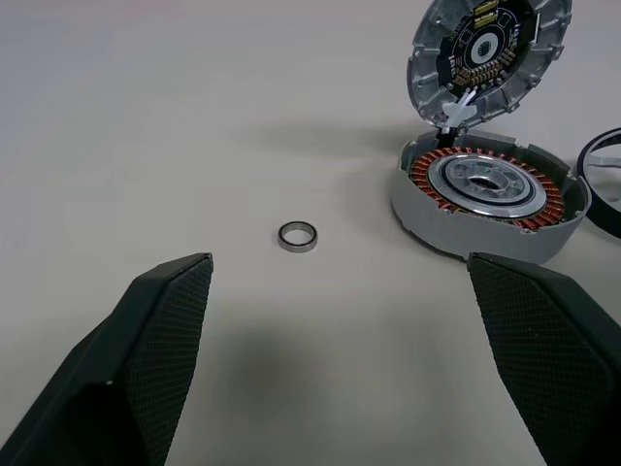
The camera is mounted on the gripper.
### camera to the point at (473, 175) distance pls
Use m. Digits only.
0.204

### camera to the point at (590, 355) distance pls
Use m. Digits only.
0.061

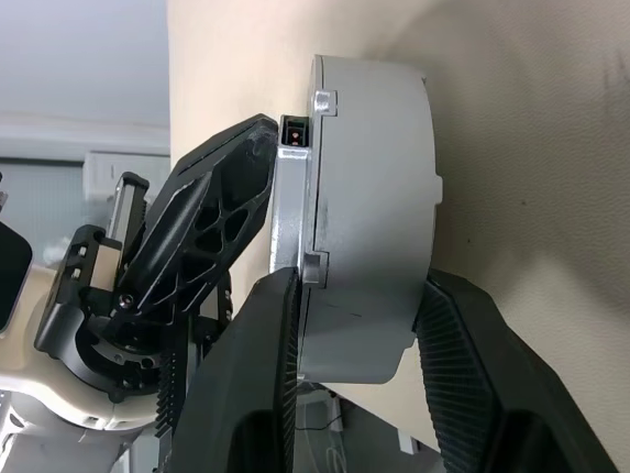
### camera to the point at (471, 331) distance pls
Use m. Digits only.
0.070

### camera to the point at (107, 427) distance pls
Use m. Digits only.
0.160

